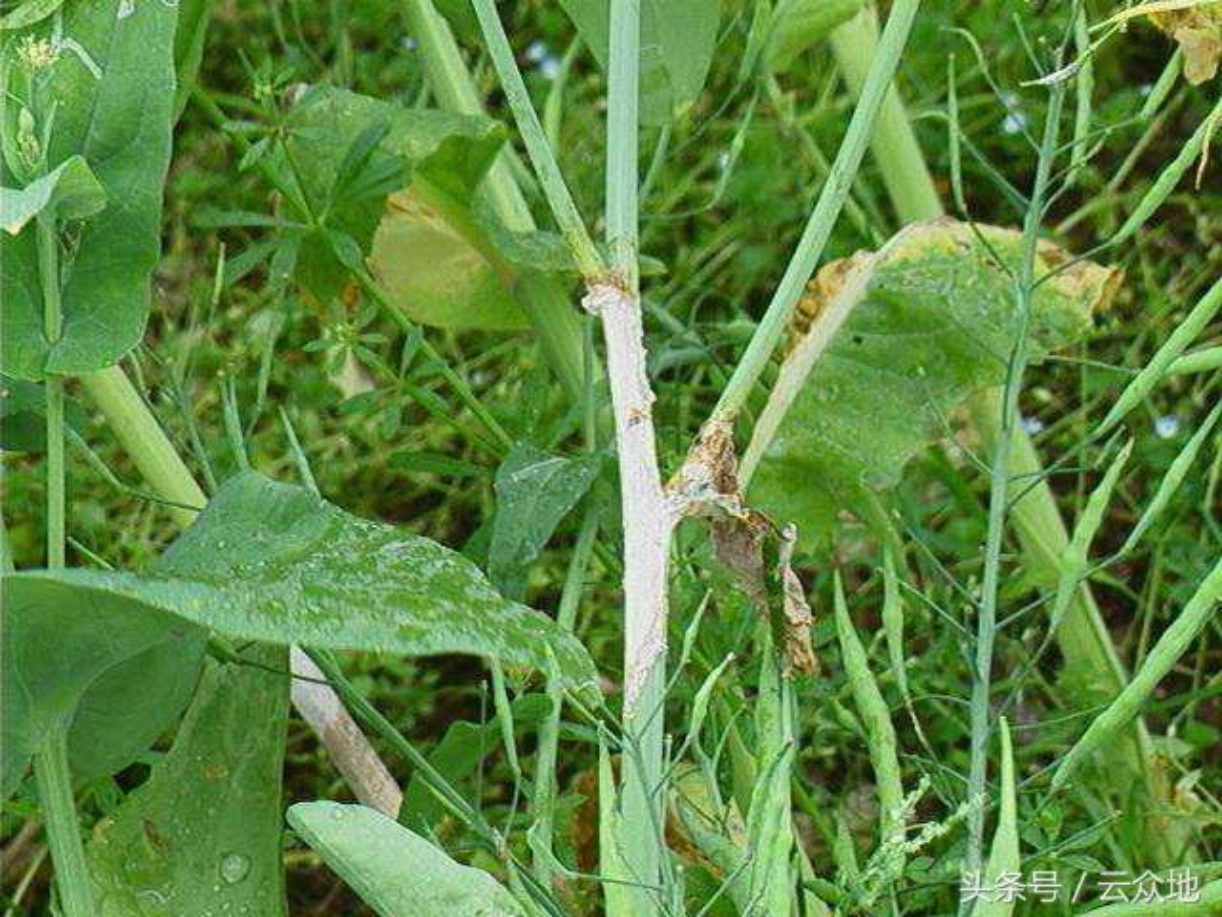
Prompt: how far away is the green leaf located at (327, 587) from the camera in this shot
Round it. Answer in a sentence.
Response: The camera is 0.63 m from the green leaf located at (327, 587).

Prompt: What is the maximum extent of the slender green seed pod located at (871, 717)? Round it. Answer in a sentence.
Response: It's 0.06 m long.

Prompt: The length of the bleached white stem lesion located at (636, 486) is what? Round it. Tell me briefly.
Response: Looks like 0.09 m.

